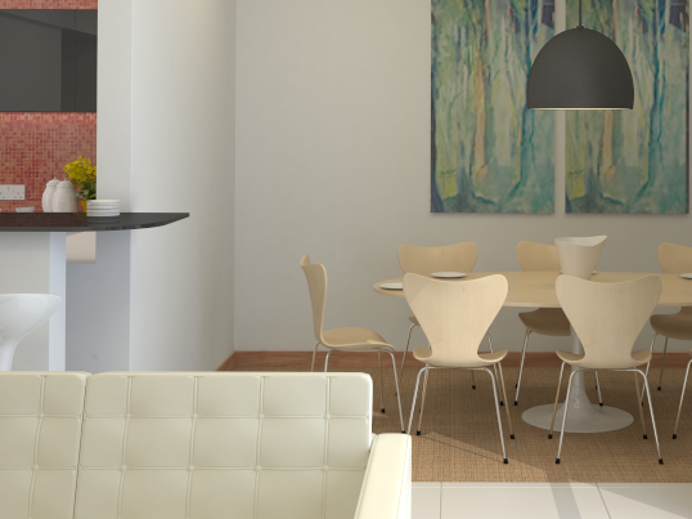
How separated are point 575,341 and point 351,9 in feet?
9.02

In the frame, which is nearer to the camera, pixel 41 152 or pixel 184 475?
pixel 184 475

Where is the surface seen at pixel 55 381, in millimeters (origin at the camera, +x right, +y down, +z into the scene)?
(-789, 326, 3282)

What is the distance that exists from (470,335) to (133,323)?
1.58 meters

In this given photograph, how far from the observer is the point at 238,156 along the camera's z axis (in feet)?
25.4

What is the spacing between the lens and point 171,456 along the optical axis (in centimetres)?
322

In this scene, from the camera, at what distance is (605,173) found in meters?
7.50

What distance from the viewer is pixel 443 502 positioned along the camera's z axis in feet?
16.5

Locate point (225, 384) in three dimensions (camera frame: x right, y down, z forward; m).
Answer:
(-0.33, 0.34, 3.24)

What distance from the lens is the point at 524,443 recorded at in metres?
5.91

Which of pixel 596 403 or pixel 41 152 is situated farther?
pixel 41 152

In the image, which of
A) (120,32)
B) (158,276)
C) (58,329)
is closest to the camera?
(58,329)

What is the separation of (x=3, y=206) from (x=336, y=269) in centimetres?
228

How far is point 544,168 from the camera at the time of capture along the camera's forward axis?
7.53 meters

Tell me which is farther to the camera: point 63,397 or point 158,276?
point 158,276

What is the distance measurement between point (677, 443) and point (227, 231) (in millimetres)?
3177

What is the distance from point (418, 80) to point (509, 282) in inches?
70.0

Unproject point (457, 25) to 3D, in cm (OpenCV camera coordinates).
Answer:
(74, -156, 747)

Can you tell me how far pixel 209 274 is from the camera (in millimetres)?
7011

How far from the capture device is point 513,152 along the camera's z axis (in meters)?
7.54

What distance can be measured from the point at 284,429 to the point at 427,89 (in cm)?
469

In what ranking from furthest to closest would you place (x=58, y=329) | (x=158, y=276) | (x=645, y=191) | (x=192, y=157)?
(x=645, y=191) → (x=192, y=157) → (x=158, y=276) → (x=58, y=329)

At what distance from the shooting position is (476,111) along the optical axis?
753 centimetres
